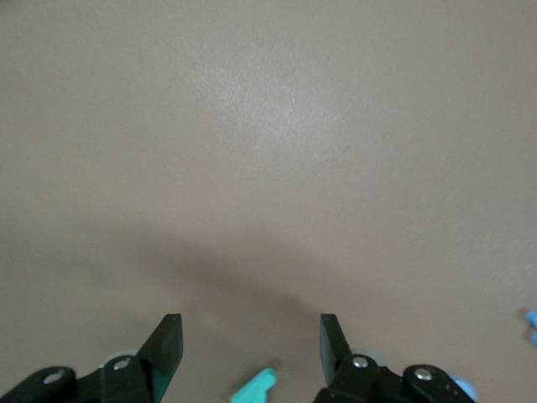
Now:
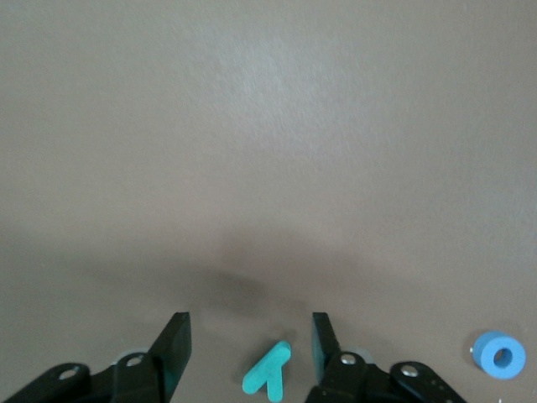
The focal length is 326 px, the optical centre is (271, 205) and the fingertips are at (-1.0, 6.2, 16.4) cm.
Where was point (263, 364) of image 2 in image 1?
[249, 387]
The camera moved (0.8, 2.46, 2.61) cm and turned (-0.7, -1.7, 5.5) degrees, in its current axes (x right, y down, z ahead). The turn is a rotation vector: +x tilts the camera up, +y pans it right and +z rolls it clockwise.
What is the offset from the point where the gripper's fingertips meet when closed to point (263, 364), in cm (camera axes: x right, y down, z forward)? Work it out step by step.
Same point in image 1: (249, 387)
Lens distortion: small
Without the rotation = (249, 387) rotated by (0.7, 1.7, -5.5) degrees = (276, 382)
Shift in y = 382 - 364 = 18 px
Pixels from centre = 382 - 205 = 177 px
Depth = (focal length * move down - pixels from centre * move ahead) / shift = (326 * 2.46 - 177 * 2.61) / 18 = (801.96 - 461.97) / 18 = 339.99 / 18 = 18.9 cm
Right of the camera = (x - centre x) * depth / focal length = (263 - 271) * 18.9 / 326 = -0.5 cm
Down from the camera = (y - centre y) * depth / focal length = (364 - 205) * 18.9 / 326 = 9.2 cm
Offset = (right, down, depth) - fingertips = (-0.5, 9.2, 18.9) - (-1.0, 6.2, 16.4) = (0.5, 3.0, 2.5) cm
Is that point where the fingertips would close? no
